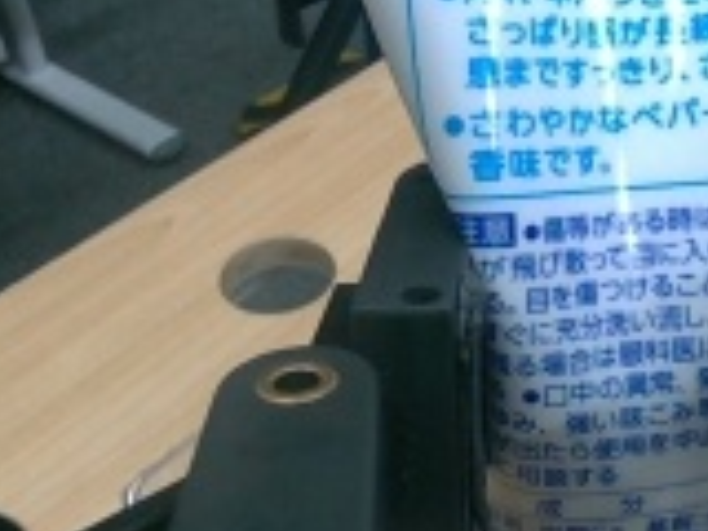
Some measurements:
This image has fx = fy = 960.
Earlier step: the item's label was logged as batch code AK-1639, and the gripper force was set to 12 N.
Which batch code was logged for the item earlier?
The batch code logged earlier was AK-1639.

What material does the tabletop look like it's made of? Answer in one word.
Wood

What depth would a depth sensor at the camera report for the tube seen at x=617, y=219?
84mm.

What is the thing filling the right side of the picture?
A white tube with blue Japanese text

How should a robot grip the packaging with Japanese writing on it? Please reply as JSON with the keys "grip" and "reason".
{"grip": "gentle and even", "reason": "squeezing too hard could deform it or push out its contents"}

